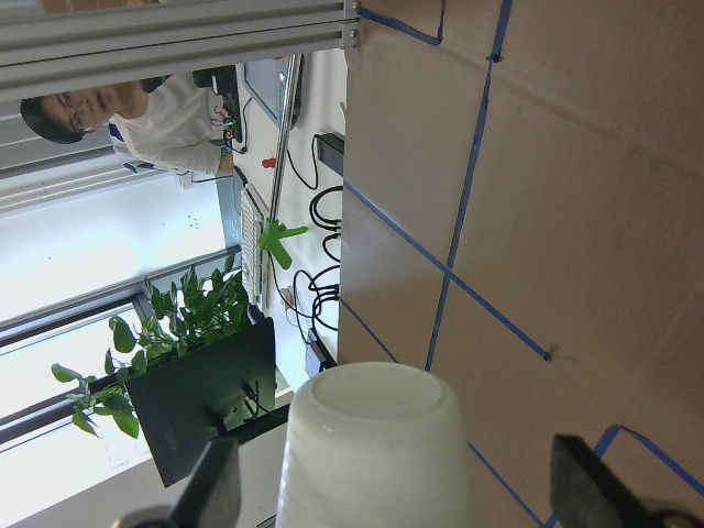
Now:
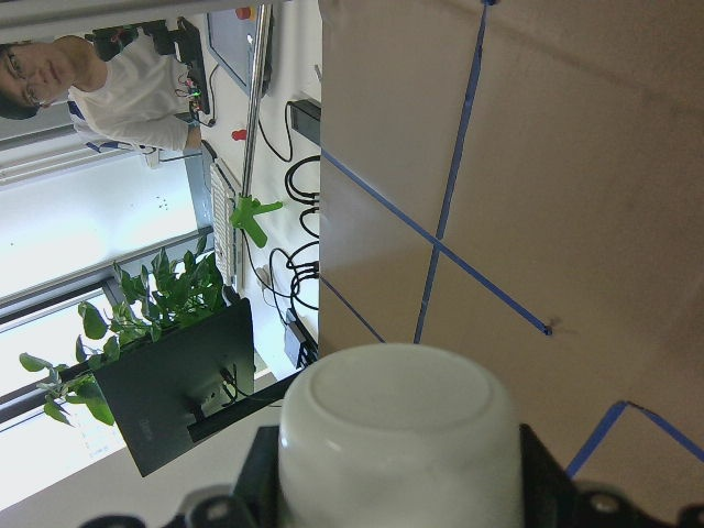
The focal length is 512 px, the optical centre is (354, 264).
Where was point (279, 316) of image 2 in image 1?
[301, 335]
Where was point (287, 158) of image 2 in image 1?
[313, 187]
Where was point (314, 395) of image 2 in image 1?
[315, 395]
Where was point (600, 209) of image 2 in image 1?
[592, 246]
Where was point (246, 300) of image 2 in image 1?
[270, 319]
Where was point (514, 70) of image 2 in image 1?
[515, 120]
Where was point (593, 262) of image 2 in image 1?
[587, 294]
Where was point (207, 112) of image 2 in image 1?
[239, 140]
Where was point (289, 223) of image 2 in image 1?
[313, 247]
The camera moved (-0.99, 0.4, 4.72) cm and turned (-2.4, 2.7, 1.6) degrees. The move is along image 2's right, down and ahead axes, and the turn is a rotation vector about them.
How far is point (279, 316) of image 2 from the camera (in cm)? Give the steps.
In image 1: (301, 335)
Lens distortion: small
With the camera's turn undone = (301, 335) rotated by (2.4, -2.7, -1.6) degrees = (279, 315)
Disparity in y = 315 - 316 = -1 px, too small to triangulate
Estimated depth ~ 132.9 cm
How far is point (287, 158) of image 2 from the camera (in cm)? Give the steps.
In image 1: (313, 187)
Lens distortion: small
With the camera's turn undone = (313, 187) rotated by (2.4, -2.7, -1.6) degrees = (286, 166)
Disparity in y = 166 - 158 = 8 px, too small to triangulate
Estimated depth ~ 96.3 cm
